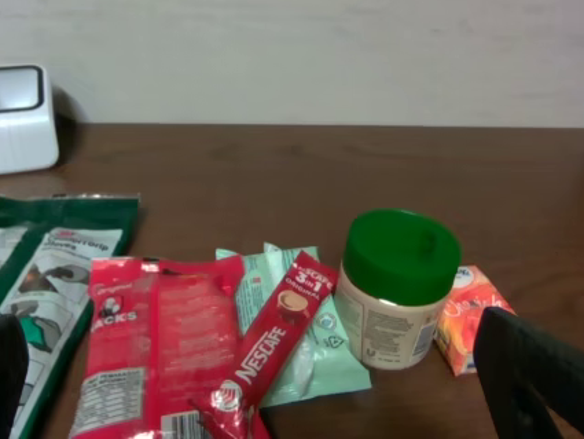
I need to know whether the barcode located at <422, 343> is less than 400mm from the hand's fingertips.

yes

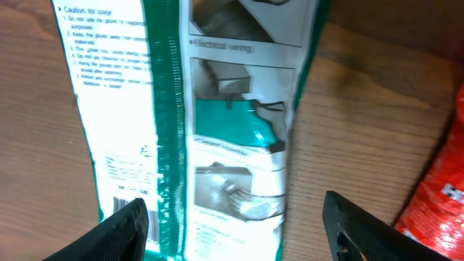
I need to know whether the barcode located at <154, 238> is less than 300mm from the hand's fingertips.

yes

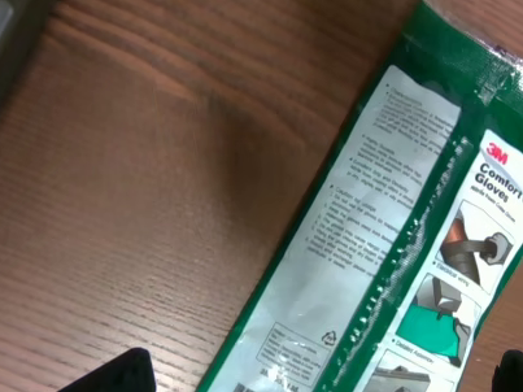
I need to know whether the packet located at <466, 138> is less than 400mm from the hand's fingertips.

yes

